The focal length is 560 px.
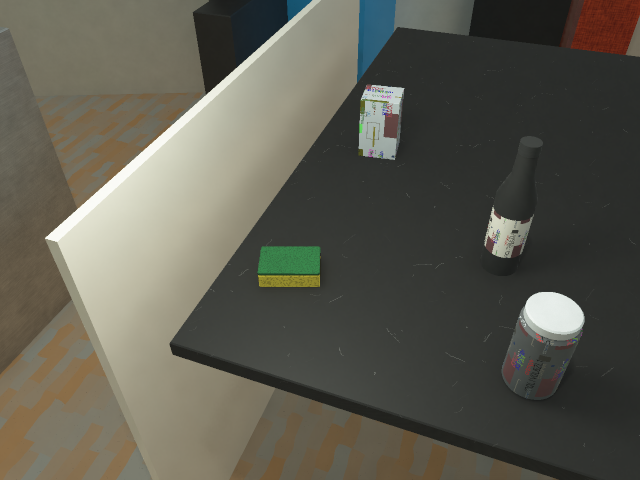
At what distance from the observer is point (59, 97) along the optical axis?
10.903 feet

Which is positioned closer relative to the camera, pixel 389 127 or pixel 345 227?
pixel 345 227

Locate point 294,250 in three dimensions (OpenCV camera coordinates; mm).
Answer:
(-41, 17, 905)

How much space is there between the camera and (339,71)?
5.515ft

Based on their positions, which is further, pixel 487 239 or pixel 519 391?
pixel 487 239

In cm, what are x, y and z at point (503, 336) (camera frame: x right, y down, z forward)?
(26.5, 13.9, 81.0)

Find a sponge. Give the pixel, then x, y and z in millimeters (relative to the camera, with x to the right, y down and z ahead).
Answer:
(289,267), at (-48, 43, 876)

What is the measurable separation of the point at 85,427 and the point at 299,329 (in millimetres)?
1191

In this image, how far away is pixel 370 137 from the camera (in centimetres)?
113.7

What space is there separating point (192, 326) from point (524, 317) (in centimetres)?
46.4

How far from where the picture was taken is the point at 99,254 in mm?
814

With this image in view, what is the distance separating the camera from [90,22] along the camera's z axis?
10.048ft

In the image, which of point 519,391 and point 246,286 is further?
point 246,286

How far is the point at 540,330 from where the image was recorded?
2.136 feet

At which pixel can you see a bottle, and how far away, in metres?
[512,212], 0.819 metres

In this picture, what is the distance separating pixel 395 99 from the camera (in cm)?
108.8

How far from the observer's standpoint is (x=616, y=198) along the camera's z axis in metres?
1.051

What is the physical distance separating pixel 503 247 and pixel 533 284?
0.084 m

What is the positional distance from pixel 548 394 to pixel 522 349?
86mm
